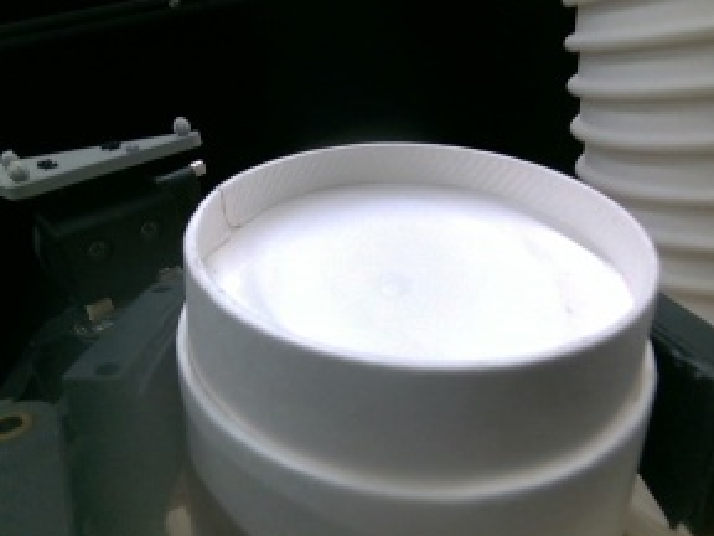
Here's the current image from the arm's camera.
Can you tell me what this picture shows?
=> A round white object with a raised rim and recessed top fills the middle of the view, with dark gripper-like parts at the left, a ribbed white column at the upper right and a black background.
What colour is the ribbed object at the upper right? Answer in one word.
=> White
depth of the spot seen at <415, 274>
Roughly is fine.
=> 9 centimeters
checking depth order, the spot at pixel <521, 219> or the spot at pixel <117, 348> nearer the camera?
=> The spot at pixel <117, 348>
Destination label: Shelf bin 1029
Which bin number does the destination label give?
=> The label gives bin number 1029.
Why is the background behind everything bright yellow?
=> The background isn't yellow; it is black.
